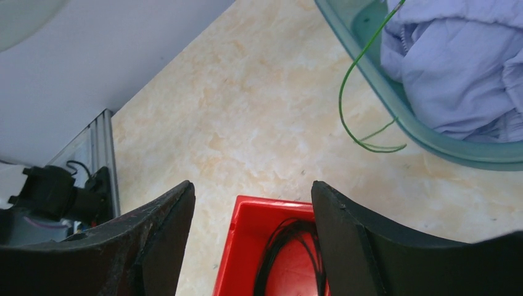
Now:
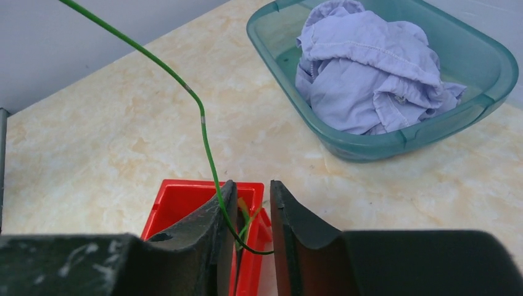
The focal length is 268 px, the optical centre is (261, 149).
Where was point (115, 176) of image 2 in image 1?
[197, 174]
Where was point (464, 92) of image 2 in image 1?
out of view
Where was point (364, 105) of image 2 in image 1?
[487, 83]
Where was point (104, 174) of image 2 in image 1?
[188, 173]
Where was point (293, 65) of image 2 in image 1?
[376, 29]
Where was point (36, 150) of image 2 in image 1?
[134, 148]
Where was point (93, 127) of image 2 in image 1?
[174, 124]
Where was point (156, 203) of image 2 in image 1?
[232, 222]
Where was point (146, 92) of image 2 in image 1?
[215, 81]
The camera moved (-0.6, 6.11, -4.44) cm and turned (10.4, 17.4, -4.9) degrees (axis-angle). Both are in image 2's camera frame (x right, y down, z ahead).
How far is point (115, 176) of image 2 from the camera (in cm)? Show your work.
Same point in image 1: (197, 174)
Lens distortion: small
Corrected for the turn = (197, 174) rotated by (-10.4, -17.4, 4.9) degrees = (92, 221)
Disparity in y = 221 − 176 = 45 px
Pixels from centre = 221 − 149 = 72 px
Depth = (focal length × move down − pixels from centre × move ahead) / disparity = (268 × 6.11 − 72 × (-4.44)) / 45 = (1637.48 − (-319.68)) / 45 = 1957.16 / 45 = 43.5 cm
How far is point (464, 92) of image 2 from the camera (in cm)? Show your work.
Same point in image 1: out of view, so can't triangulate
Estimated depth ≈ 35.0 cm
